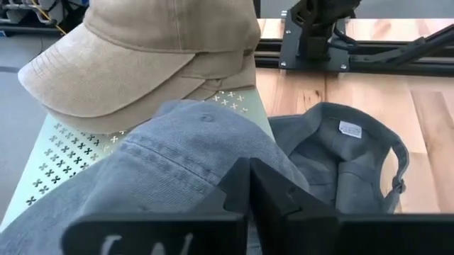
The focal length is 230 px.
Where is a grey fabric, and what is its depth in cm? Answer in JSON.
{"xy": [338, 159], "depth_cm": 30.9}
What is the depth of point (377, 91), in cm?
39.9
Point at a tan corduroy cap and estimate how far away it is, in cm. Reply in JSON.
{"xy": [144, 42], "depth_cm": 18.7}
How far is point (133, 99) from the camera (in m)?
0.199
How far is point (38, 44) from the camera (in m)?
2.326
